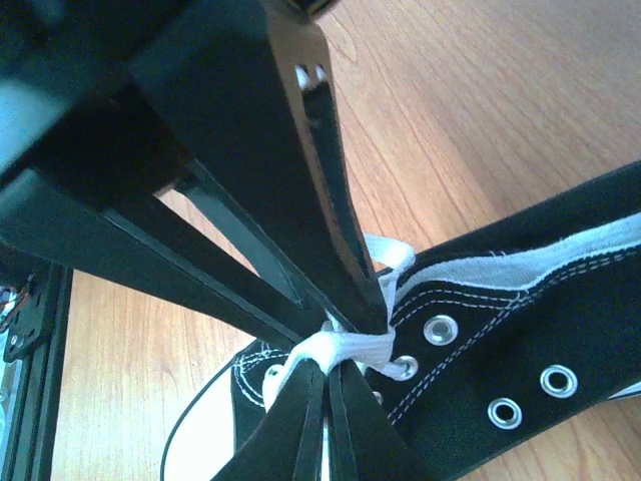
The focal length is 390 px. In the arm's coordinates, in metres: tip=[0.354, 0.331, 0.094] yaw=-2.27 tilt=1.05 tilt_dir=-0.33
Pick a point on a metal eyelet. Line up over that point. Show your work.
Metal eyelet: pixel (559, 383)
Going straight down, the gripper lands at: (392, 396)
Gap right in the picture ≈ 0.048 m
Gap up in the picture ≈ 0.001 m
Picture right, in the arm's axes = (cos(yaw), sin(yaw)) = (cos(-2.27), sin(-2.27)) = (-0.644, -0.765)
Picture up, in the arm's axes = (-sin(yaw), cos(yaw)) = (0.765, -0.644)
Move = gap right × picture right + gap up × picture up = 0.048 × (-0.644, -0.765) + 0.001 × (0.765, -0.644) = (-0.030, -0.037) m
Target = tip + move = (0.354, 0.331) + (-0.030, -0.037) = (0.324, 0.294) m
Distance to move = √((-0.030)² + (-0.037)²) = 0.048 m
Already lined up (within 0.02 m)? 0.048 ≥ 0.02, so no
